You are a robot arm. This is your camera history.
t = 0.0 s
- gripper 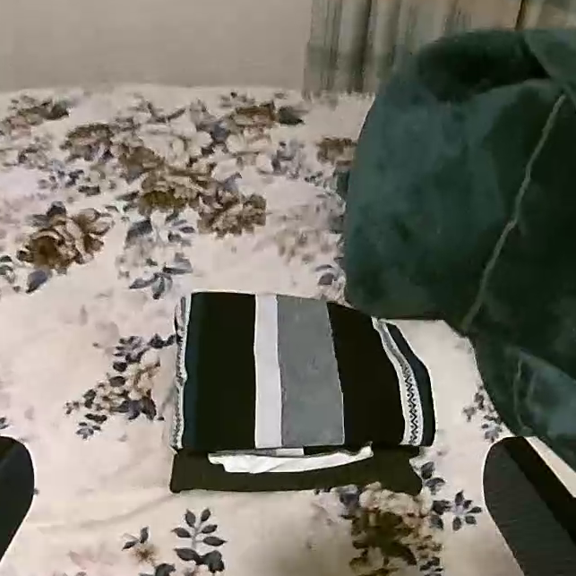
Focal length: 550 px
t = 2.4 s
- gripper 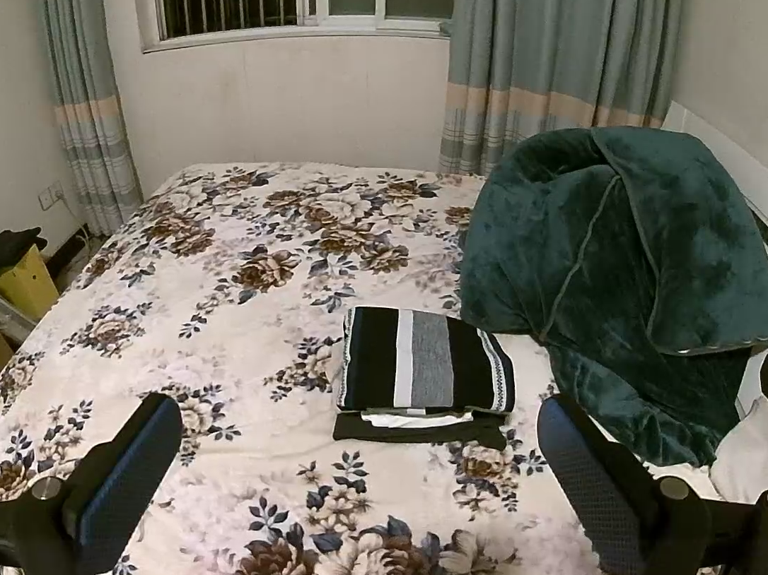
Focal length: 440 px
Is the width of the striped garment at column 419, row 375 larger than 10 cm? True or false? True
